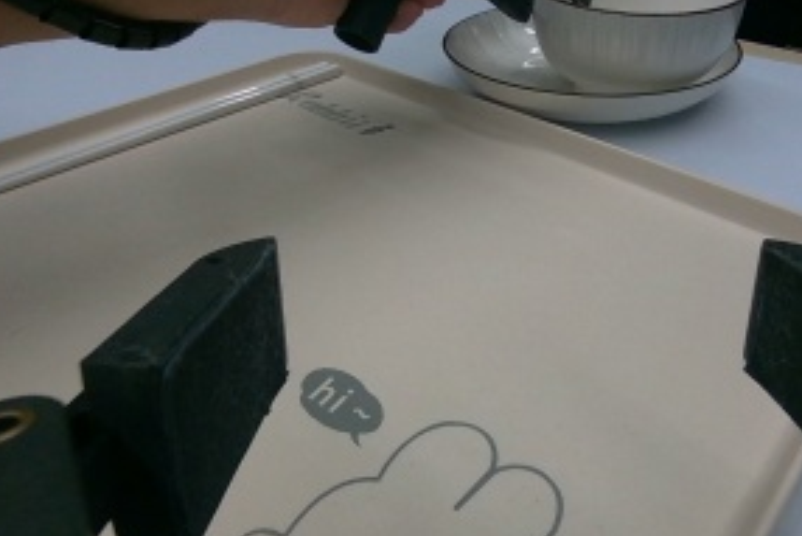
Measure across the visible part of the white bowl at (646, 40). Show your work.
Real size ≈ 10.5 cm
Edge pixels: (534, 22), (738, 22)
Apparent size = 738 - 534 = 204 px
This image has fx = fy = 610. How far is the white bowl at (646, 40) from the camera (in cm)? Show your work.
Distance = focal length * real size / apparent size = 610 * 10.5 / 204 = 31.4 cm
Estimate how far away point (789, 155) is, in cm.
32.3
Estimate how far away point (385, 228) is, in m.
0.269
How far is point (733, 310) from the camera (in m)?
0.222
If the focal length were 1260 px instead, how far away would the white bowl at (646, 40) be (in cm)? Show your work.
Distance = focal length * real size / apparent size = 1260 * 10.5 / 204 = 64.9 cm
